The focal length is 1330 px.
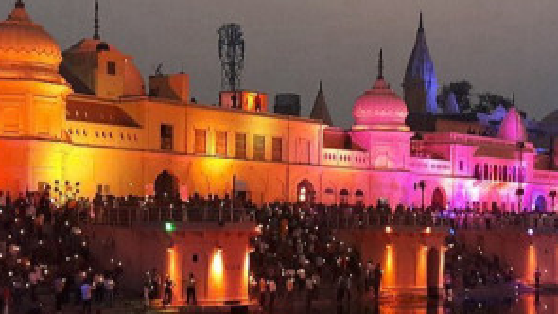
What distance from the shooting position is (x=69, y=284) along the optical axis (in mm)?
39094

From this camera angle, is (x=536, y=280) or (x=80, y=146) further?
(x=536, y=280)

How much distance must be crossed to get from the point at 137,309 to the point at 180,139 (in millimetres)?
15317

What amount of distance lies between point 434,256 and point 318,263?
7004 mm

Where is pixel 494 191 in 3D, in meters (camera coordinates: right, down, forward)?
(12.11, 1.97, 74.37)

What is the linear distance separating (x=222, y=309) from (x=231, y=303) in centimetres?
52

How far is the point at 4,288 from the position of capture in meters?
36.4

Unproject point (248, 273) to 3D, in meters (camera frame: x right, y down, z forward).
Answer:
(-1.02, 3.94, 44.89)

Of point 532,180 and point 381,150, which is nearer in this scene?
point 381,150

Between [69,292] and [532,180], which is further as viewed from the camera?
[532,180]

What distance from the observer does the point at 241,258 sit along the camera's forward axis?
143ft

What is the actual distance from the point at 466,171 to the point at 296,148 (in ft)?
47.9

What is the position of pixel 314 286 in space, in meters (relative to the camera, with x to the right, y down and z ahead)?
(1.29, 4.64, 47.49)

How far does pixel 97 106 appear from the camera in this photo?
51681mm

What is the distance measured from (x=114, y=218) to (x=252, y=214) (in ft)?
16.0

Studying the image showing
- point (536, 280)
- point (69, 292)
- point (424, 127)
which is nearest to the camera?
point (69, 292)

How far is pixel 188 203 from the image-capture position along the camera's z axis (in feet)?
143

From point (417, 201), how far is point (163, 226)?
91.0 ft

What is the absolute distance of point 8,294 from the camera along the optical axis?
36493mm

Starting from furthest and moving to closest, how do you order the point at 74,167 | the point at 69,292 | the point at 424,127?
the point at 424,127
the point at 74,167
the point at 69,292

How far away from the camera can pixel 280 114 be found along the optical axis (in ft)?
211

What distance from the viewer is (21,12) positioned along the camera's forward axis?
46.7 metres

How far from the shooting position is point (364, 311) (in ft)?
155
